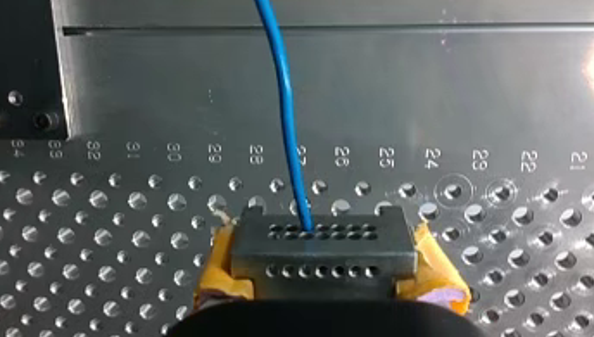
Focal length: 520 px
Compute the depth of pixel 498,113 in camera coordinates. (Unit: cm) 21.8 centimetres
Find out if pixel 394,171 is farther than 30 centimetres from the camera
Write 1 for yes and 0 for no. 0
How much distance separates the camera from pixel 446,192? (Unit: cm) 23.1 centimetres
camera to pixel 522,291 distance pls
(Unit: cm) 23.6 centimetres
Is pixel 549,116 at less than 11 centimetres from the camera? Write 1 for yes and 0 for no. 0
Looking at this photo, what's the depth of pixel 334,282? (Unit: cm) 11.7 centimetres
